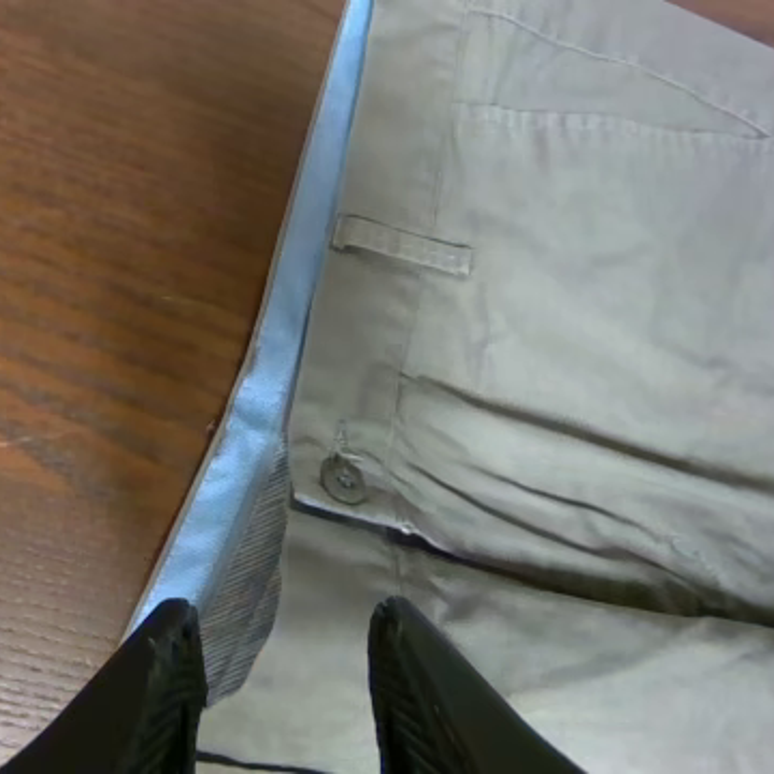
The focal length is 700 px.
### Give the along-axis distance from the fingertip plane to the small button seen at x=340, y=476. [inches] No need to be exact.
Around 5 inches forward.

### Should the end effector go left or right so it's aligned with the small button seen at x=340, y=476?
From what I can see, right.

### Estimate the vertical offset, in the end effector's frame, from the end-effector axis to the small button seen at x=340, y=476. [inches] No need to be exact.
The gripper should go 2 inches down.

